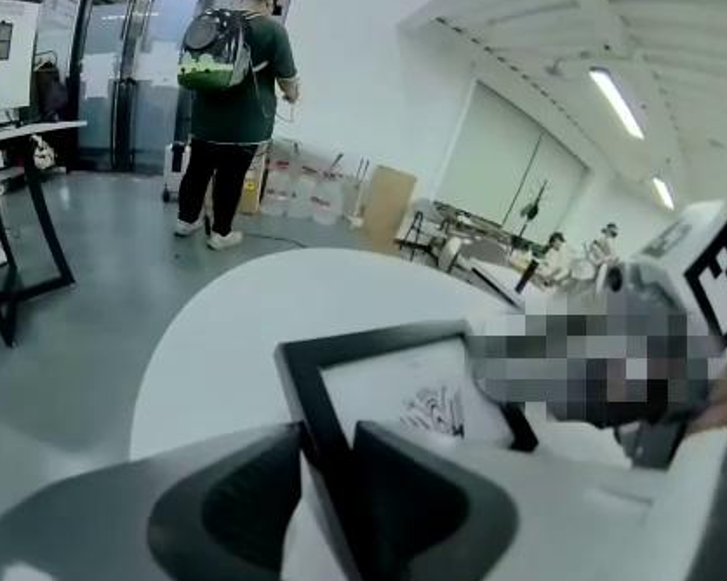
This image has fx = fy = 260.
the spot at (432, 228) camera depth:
3.55m.
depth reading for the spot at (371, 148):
3.00m.
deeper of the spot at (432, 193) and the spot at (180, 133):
The spot at (432, 193).
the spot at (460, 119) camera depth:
3.13m.
